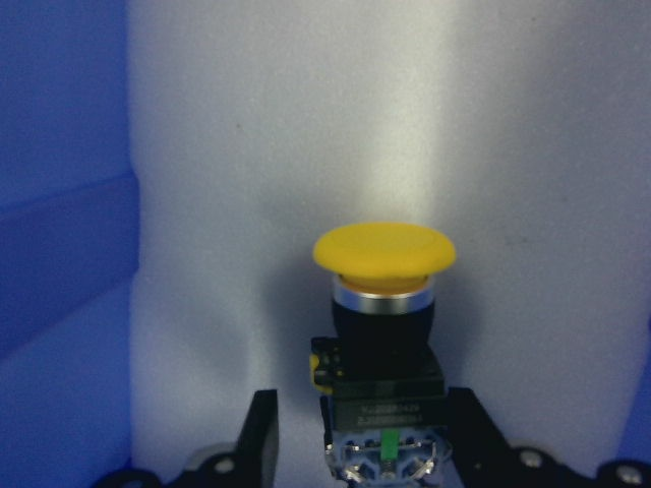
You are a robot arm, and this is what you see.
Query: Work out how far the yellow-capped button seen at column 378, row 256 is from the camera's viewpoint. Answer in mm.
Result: Approximately 134 millimeters
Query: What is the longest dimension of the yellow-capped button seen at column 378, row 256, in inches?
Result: Approximately 1.8 inches
